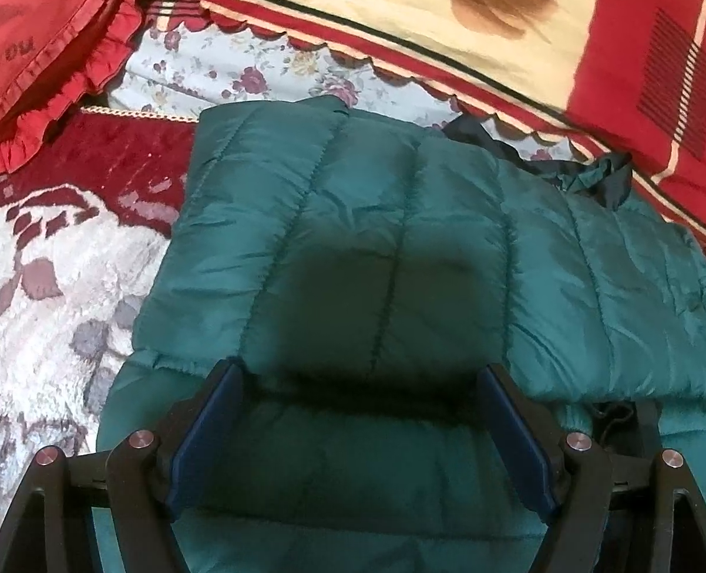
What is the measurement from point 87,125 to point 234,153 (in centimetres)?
23.5

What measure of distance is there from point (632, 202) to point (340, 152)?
0.267 metres

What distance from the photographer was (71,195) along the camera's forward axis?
0.744 feet

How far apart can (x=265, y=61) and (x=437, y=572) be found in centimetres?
34.2

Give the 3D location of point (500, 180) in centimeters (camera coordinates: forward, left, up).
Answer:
(18.4, -8.2, 5.9)

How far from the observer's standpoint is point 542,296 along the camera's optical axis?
0.136 m

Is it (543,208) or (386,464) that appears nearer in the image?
(386,464)

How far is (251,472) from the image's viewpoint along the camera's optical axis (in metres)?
0.107

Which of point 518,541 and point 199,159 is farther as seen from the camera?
point 199,159

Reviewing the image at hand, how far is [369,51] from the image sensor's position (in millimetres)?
241

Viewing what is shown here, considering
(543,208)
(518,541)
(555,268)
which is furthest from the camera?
(543,208)

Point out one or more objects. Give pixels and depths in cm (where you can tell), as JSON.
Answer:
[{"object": "red heart-shaped frilled pillow", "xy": [11, 12]}, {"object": "green quilted jacket", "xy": [363, 258], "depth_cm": 14.2}, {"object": "pale plush bedcover", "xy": [5, 305]}]

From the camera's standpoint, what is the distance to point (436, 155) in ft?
0.614

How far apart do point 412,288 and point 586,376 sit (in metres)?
0.081

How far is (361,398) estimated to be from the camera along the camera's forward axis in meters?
0.124

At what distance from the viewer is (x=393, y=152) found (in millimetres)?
184

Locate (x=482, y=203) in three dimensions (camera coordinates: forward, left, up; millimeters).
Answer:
(167, -63, 41)

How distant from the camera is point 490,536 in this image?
9.9cm
